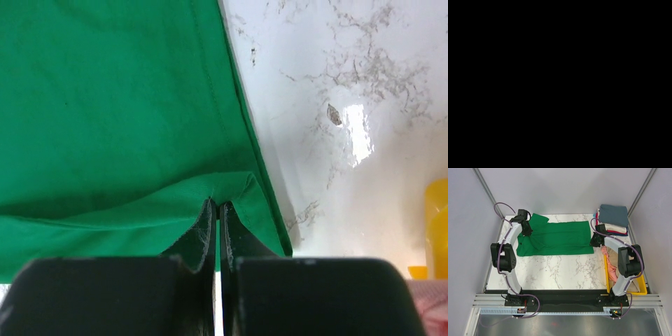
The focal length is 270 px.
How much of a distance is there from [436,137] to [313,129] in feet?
0.196

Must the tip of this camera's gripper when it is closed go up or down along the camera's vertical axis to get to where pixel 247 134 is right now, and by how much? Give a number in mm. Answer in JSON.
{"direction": "up", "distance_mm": 41}

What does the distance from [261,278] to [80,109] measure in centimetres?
20.5

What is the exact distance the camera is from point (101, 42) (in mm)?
174

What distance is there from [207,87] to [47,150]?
0.150 meters

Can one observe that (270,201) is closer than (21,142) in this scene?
Yes

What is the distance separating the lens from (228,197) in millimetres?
157

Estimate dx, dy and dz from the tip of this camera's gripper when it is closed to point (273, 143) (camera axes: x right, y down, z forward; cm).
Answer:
(3.2, -3.6, 1.5)

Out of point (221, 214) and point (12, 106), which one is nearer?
point (221, 214)

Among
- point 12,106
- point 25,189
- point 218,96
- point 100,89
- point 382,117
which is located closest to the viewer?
point 382,117

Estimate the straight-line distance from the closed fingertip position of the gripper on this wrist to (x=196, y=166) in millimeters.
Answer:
45

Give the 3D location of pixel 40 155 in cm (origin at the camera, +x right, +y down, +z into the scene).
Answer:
(-15.2, -1.1, 22.6)

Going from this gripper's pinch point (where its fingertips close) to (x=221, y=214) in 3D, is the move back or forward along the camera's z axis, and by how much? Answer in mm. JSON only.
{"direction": "back", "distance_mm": 29}

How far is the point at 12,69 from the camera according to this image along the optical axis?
0.204m

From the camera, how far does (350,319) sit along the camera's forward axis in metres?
0.029

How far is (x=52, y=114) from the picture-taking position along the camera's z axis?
20.8cm

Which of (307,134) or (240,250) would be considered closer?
(240,250)

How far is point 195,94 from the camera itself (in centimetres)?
16.7

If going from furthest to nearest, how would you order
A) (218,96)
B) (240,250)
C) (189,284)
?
(218,96) → (240,250) → (189,284)

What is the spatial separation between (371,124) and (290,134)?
43mm

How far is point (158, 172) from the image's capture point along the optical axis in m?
0.195

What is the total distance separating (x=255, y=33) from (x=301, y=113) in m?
0.050

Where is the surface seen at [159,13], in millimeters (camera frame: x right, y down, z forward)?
(-37, -90, 157)

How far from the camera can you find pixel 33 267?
0.034 meters

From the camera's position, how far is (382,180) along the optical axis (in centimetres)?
15.2

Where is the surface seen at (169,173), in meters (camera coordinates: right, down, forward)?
(-0.038, 0.003, 0.193)

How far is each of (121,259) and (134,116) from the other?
0.166 metres
